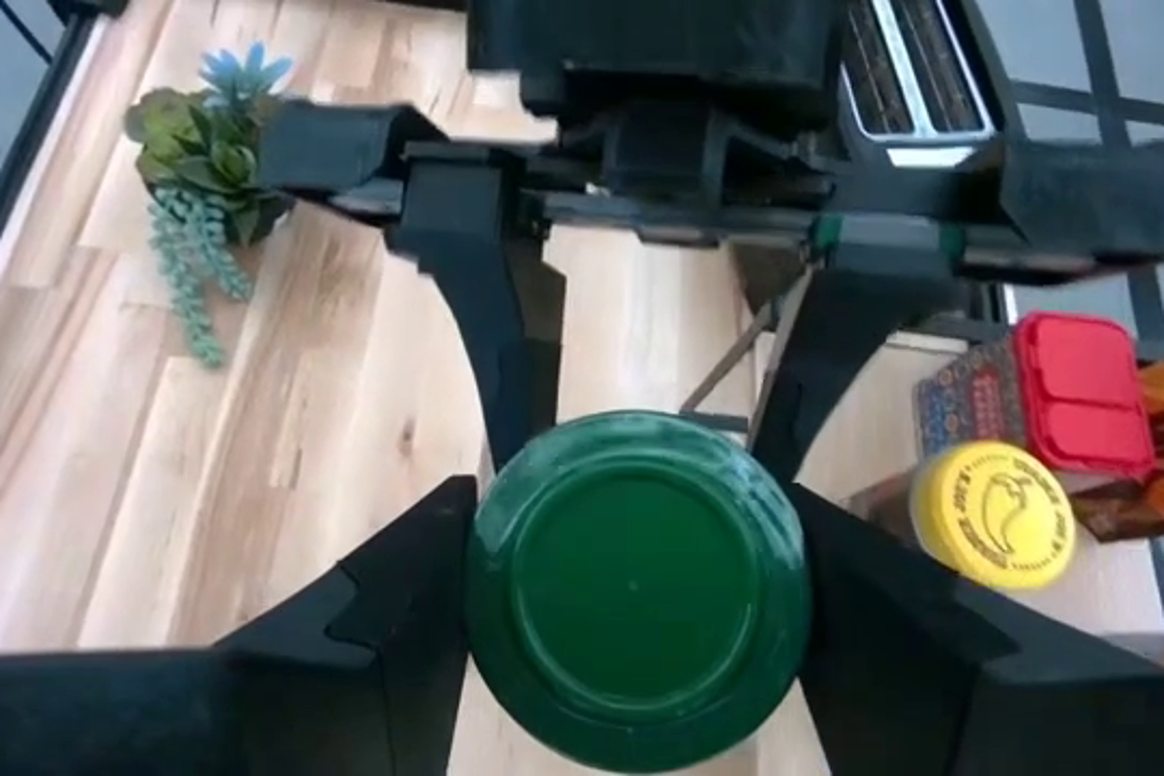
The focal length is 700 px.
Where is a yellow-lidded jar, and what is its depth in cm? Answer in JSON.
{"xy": [986, 496], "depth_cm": 22.1}
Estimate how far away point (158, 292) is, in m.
0.491
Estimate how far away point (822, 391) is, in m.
0.143
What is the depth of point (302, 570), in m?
0.437
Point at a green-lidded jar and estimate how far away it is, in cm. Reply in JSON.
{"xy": [641, 585], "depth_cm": 8.5}
